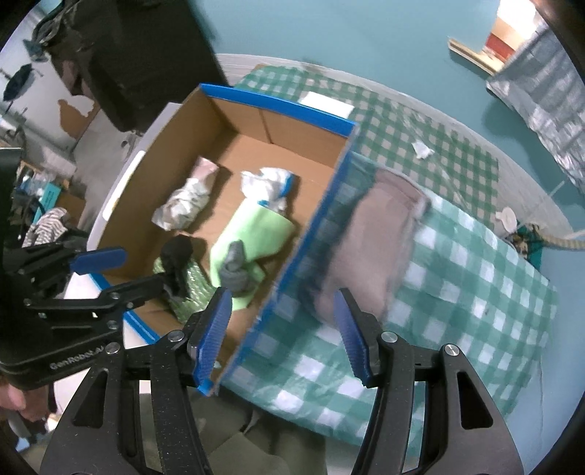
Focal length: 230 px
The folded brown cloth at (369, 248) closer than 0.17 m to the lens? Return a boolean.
False
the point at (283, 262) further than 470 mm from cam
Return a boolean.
False
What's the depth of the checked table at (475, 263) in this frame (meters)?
0.250 m.
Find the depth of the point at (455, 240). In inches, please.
10.4 in.
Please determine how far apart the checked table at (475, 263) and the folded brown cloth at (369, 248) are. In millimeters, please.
200 mm.
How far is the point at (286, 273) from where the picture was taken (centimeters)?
20.1 cm.
